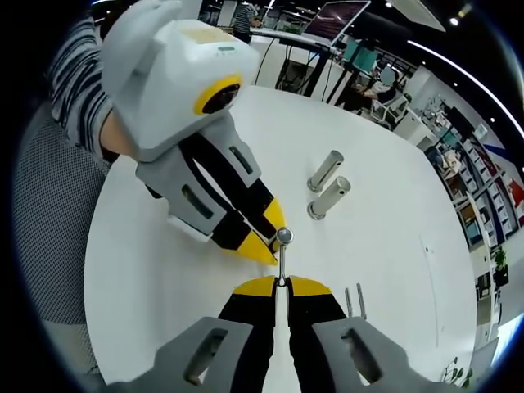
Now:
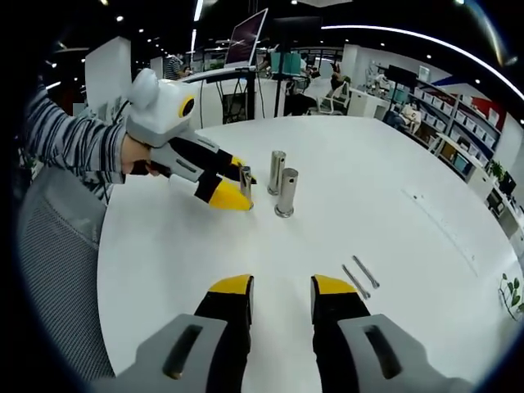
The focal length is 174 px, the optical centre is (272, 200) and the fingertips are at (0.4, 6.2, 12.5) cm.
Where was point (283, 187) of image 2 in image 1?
[330, 193]
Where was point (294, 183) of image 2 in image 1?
[342, 195]
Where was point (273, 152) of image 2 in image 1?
[332, 152]
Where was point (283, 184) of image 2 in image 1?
[331, 191]
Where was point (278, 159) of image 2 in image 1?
[335, 161]
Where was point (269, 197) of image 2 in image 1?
[307, 191]
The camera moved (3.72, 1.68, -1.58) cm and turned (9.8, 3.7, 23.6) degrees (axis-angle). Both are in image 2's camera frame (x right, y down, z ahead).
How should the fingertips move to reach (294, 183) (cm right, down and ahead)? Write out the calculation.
In image 1: (342, 195)
Lens distortion: too large to triangulate
Depth by eye ~ 19.9 cm
Right of the camera = (x - centre x) * depth / focal length = (294 - 272) * 19.9 / 174 = 2.5 cm
Down from the camera = (y - centre y) * depth / focal length = (183 - 200) * 19.9 / 174 = -1.9 cm
From the fingertips = (right, down, depth) - fingertips = (2.5, -1.9, 19.9) - (0.4, 6.2, 12.5) = (2.1, -8.1, 7.4) cm
Would the fingertips close on that exact spot? no
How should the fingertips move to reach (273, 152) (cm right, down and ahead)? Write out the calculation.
In image 1: (332, 152)
Lens distortion: too large to triangulate
Depth by eye ~ 22.9 cm
Right of the camera = (x - centre x) * depth / focal length = (273 - 272) * 22.9 / 174 = 0.1 cm
Down from the camera = (y - centre y) * depth / focal length = (152 - 200) * 22.9 / 174 = -6.3 cm
From the fingertips = (right, down, depth) - fingertips = (0.1, -6.3, 22.9) - (0.4, 6.2, 12.5) = (-0.3, -12.5, 10.4) cm
Would the fingertips close on that exact spot? no
